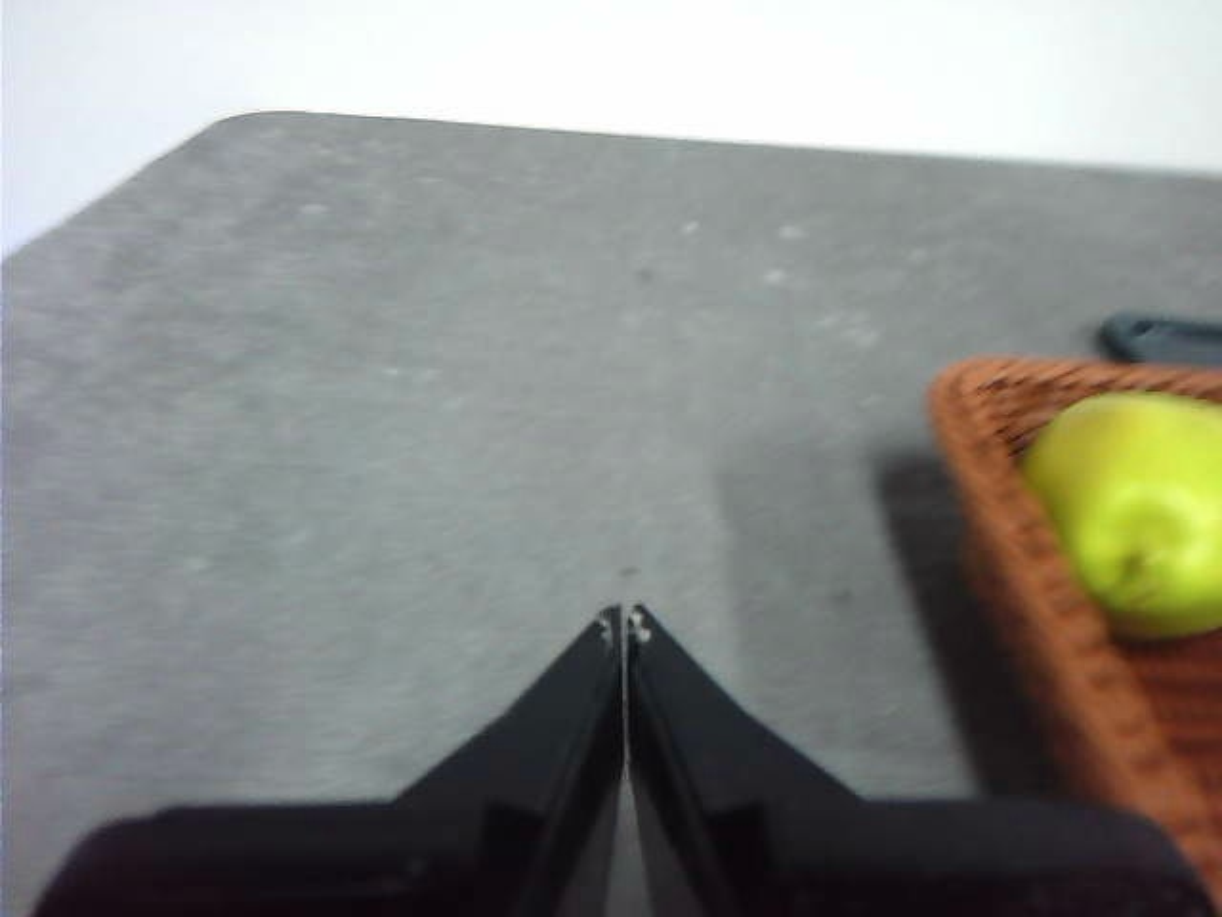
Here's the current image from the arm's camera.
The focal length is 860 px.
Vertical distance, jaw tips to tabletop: 107 millimetres
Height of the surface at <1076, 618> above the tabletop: 65 millimetres
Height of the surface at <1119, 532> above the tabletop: 64 millimetres
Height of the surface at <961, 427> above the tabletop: 64 millimetres
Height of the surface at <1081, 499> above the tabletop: 65 millimetres
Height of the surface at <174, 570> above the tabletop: 0 millimetres
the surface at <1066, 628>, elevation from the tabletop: 64 millimetres
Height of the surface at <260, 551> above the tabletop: 0 millimetres
